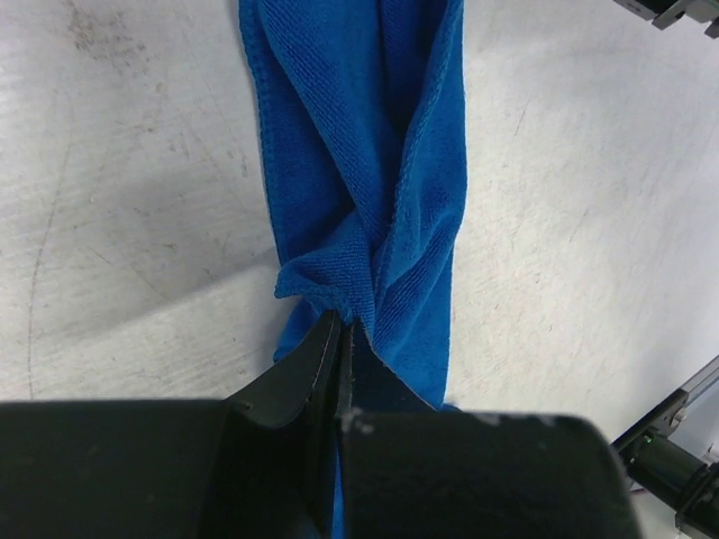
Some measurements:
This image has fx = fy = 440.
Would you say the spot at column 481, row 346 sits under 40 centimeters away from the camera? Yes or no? Yes
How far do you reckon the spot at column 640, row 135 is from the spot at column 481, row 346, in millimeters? Estimated: 174 millimeters.
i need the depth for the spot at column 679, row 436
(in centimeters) I'd estimate 59.5 centimeters.
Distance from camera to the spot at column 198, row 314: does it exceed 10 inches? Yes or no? No
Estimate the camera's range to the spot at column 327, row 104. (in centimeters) Estimated at 15.2 centimeters.
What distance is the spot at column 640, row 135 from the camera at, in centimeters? That's 28.6 centimeters.
